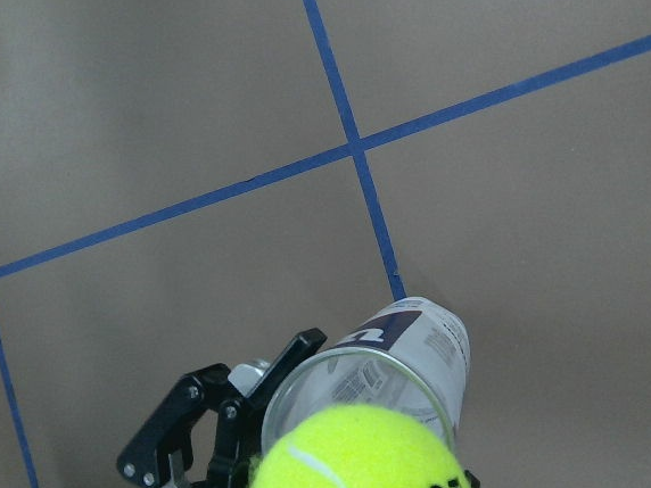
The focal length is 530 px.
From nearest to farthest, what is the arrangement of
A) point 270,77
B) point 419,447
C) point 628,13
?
point 419,447 → point 628,13 → point 270,77

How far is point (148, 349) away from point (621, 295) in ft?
1.260

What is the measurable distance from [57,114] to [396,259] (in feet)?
1.119

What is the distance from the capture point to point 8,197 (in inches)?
19.86

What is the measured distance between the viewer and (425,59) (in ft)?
1.288

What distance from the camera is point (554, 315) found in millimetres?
378

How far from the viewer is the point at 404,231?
40.4cm

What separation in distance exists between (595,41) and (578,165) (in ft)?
0.279

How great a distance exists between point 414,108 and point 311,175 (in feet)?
0.312

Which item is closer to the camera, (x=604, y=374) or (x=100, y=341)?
(x=604, y=374)

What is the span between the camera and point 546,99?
37.2cm

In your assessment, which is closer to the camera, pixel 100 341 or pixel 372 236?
pixel 372 236

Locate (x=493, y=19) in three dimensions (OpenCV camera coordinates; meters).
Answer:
(0.121, -0.161, 0.378)

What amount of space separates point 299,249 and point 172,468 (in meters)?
0.230

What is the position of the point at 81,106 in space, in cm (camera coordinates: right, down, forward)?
(-22.3, -12.6, 47.7)

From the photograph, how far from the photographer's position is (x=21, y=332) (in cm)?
50.9

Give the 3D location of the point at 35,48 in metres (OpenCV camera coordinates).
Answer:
(-0.272, -0.184, 0.487)

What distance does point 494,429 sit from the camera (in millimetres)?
393

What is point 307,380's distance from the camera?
0.227 m

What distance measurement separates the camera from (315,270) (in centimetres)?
42.5

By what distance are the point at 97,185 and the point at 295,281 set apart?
207 mm

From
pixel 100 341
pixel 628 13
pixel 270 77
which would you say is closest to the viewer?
pixel 628 13

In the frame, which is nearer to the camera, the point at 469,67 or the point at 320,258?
the point at 469,67
